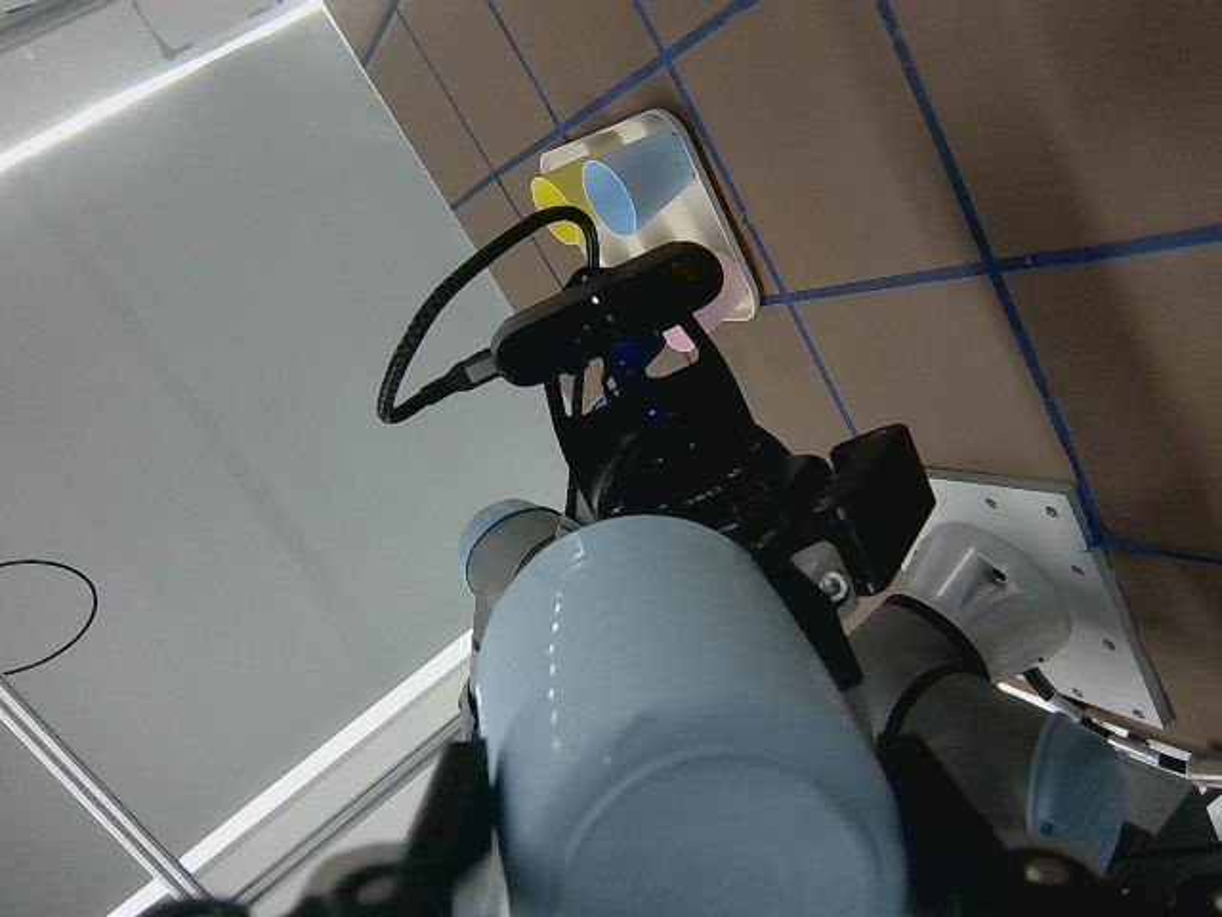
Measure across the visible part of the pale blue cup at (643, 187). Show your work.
Real span ≈ 6.6 cm
Opposite edges: (622, 145), (656, 212)
Apparent span = √((656 - 622)² + (212 - 145)²) = 75 px
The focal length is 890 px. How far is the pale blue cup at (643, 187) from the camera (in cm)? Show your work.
Distance from the camera = focal length × real span / apparent span = 890 × 6.6 / 75 = 78.3 cm
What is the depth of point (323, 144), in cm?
194.2
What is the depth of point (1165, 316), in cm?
54.1
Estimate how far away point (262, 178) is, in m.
1.902
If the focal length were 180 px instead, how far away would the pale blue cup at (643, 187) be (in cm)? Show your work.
Distance from the camera = focal length × real span / apparent span = 180 × 6.6 / 75 = 15.8 cm
